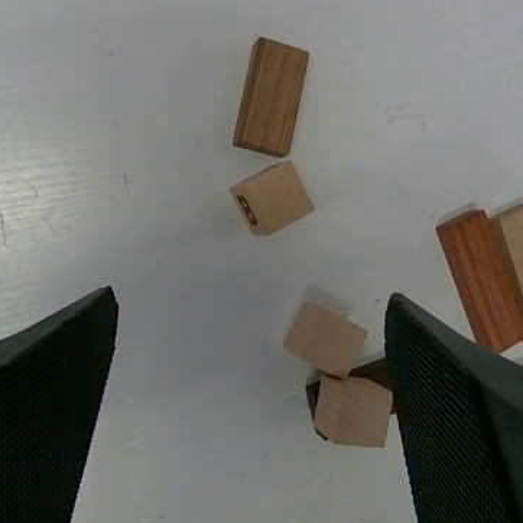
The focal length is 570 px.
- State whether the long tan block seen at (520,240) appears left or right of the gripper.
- From what I can see, right.
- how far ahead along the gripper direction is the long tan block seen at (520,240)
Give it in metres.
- Still 0.14 metres.
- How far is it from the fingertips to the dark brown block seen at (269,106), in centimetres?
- Roughly 18 centimetres.
